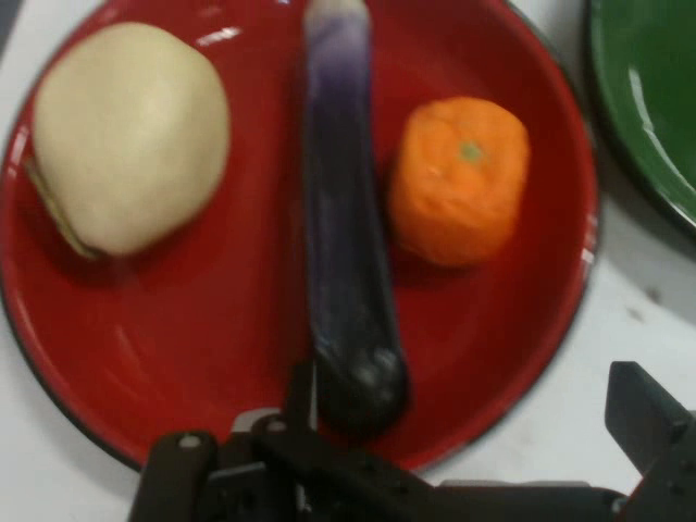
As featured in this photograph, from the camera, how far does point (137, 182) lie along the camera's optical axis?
245mm

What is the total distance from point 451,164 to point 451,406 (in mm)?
92

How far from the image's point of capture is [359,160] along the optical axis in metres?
0.26

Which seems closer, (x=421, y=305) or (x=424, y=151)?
(x=424, y=151)

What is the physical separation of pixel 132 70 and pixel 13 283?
95 millimetres

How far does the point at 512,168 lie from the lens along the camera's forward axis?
243 millimetres

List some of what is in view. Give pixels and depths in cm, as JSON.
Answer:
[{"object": "green plate", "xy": [654, 99], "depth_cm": 29.3}, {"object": "red plate", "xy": [240, 338], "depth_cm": 28.1}]

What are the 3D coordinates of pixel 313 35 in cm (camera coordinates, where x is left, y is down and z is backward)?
(1.5, -9.5, -27.9)

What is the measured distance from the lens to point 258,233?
0.29 meters

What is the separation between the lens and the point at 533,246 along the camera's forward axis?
270 millimetres

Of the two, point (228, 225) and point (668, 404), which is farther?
point (228, 225)

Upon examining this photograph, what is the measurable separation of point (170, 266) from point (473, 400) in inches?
5.63

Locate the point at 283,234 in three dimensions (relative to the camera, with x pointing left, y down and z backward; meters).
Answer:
(0.029, -0.012, -0.293)

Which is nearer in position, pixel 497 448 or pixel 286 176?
pixel 497 448

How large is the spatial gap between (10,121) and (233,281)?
139 millimetres

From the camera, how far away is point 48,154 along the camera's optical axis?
0.24m

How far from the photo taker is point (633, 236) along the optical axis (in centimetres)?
28.3

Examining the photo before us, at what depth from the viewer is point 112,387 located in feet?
0.87
